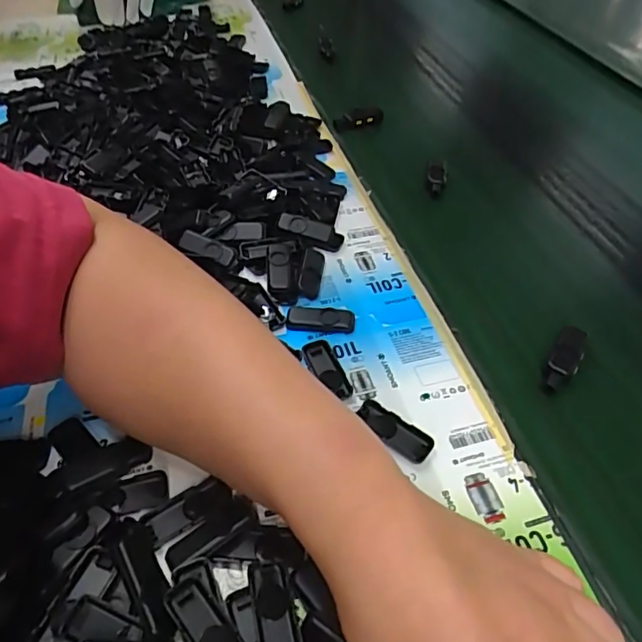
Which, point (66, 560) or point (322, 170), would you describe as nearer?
point (66, 560)

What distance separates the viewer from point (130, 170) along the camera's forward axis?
43.3cm

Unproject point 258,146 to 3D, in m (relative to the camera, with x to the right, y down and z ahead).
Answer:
(-0.058, -0.163, 0.488)

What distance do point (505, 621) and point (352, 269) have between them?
0.858 ft

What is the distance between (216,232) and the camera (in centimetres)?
39.1

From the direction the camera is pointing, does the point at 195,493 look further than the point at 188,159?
No

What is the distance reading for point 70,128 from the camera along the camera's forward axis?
0.490m

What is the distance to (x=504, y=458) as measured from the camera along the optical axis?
0.288 m

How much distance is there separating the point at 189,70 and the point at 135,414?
46.9 centimetres

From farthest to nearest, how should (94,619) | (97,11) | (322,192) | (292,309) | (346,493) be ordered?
(97,11), (322,192), (292,309), (94,619), (346,493)

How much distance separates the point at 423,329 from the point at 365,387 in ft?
0.205

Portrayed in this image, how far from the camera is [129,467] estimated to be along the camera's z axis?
0.279m

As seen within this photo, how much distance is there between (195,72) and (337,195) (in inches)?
10.04

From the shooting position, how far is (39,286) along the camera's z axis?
0.716 ft

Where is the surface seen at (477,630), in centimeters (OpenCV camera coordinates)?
(5.1, 10.2, 17.1)

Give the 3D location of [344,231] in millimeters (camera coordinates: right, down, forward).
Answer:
(19, -71, 415)

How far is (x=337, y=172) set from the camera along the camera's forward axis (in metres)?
0.476

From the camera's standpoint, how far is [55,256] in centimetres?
22.4

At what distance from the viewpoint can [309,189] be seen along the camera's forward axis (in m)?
0.442

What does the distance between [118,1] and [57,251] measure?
1.913ft

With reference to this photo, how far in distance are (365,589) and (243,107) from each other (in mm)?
468

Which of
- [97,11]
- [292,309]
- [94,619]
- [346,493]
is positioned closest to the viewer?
[346,493]

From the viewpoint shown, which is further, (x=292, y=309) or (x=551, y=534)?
(x=292, y=309)
